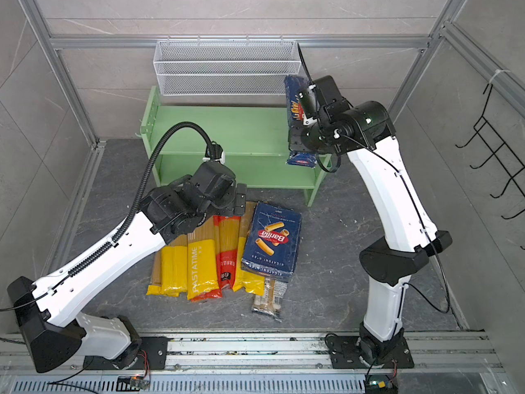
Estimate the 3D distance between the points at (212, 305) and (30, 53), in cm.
88.5
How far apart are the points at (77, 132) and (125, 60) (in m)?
0.382
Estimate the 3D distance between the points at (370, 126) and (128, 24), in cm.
76.7
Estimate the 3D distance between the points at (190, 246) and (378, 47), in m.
0.867
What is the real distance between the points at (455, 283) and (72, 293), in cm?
103.1
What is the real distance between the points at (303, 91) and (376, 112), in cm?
12.8
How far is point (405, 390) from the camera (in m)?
0.705
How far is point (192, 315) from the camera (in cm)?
81.2
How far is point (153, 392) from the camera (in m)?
0.703
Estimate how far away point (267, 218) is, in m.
0.905
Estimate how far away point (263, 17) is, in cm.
89.0
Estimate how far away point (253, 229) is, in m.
0.873
